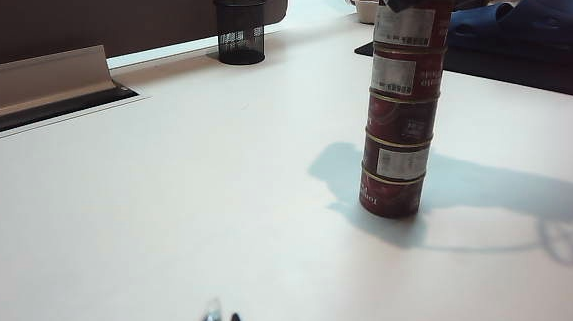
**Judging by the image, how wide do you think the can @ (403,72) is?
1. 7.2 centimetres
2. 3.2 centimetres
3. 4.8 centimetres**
3

